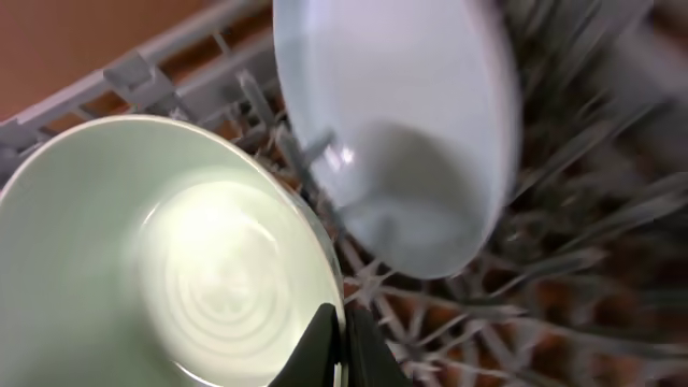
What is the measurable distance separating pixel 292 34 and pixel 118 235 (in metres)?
0.151

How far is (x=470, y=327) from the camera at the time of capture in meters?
0.247

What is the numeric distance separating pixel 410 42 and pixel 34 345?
7.55 inches

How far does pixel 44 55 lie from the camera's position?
0.291 m

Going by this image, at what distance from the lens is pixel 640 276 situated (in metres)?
0.250

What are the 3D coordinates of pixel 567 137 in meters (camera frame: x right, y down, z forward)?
(0.181, -0.044, 0.276)

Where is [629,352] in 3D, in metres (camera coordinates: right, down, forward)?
(0.196, 0.108, 0.234)

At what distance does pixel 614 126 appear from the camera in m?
0.275

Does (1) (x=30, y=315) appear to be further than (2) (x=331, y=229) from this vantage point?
No

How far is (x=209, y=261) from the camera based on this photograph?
148 mm

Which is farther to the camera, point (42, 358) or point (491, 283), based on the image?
point (491, 283)

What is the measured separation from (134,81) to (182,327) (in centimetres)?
19.3

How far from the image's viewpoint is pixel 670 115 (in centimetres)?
25.6

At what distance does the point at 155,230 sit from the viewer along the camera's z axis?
148mm

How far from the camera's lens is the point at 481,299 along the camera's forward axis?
0.252m

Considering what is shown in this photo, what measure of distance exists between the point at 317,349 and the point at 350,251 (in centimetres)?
20.5

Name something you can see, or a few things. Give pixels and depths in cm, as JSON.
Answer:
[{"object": "pale green bowl", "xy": [162, 258], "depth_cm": 14.9}, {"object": "light-blue plate", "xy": [398, 119], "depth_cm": 19.4}]

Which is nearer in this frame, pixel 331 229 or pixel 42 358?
pixel 42 358
